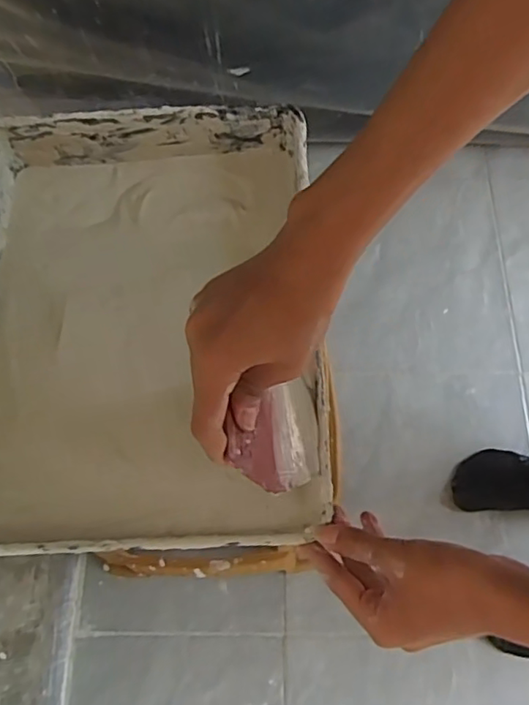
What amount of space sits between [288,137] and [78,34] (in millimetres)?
479

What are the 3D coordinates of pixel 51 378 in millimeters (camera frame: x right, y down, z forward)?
(-165, 21, 442)

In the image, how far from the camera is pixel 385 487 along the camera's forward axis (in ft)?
2.863

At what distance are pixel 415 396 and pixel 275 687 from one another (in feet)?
1.579

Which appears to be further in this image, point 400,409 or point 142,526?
point 400,409

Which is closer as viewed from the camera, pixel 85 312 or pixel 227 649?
pixel 85 312

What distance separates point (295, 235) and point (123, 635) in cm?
71.9

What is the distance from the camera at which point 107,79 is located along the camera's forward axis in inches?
37.14

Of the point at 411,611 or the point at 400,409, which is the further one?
the point at 400,409

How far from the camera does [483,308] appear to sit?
0.988 meters

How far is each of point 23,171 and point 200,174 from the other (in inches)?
6.46

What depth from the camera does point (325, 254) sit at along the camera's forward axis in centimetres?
28.9

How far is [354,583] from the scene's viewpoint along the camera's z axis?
1.180ft

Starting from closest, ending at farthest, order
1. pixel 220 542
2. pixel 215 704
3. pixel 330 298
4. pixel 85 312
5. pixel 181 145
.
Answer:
pixel 330 298, pixel 220 542, pixel 85 312, pixel 181 145, pixel 215 704

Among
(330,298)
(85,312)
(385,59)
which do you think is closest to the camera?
(330,298)

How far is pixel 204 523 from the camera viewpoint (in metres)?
0.394

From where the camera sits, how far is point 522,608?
0.919ft

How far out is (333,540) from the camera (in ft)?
1.231

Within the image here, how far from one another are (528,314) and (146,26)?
2.452ft

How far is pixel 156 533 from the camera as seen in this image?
1.292ft

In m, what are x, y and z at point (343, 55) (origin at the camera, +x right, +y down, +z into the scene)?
(0.117, -0.437, 0.854)

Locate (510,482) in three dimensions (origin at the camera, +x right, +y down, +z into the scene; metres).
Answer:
(0.356, 0.189, 0.821)
